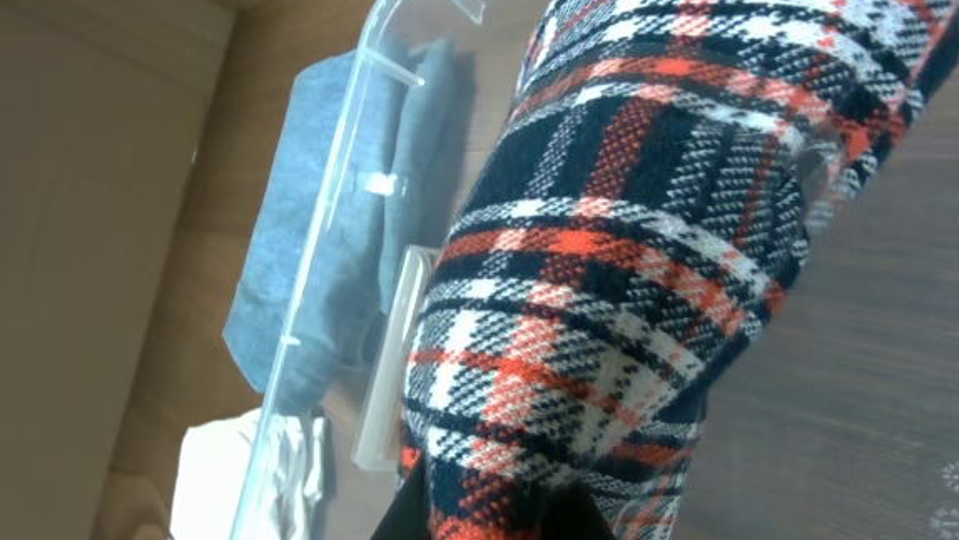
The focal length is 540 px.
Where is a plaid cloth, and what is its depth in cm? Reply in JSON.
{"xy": [649, 209], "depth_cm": 7.6}
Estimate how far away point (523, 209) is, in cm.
8.2
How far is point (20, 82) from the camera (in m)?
0.55
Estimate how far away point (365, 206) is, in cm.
35.0
